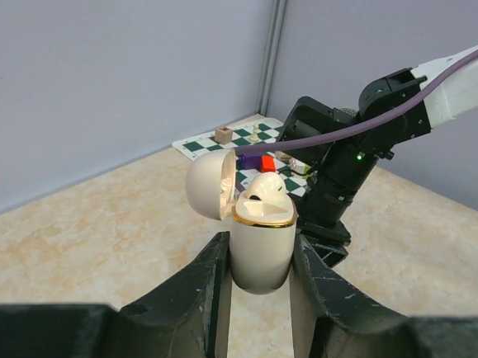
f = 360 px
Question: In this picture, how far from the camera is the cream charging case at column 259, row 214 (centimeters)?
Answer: 11.4 cm

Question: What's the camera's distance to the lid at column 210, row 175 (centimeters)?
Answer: 11.3 cm

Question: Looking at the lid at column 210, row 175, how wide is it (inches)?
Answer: 0.6 in

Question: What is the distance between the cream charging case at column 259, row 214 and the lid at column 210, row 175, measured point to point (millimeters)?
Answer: 20 mm

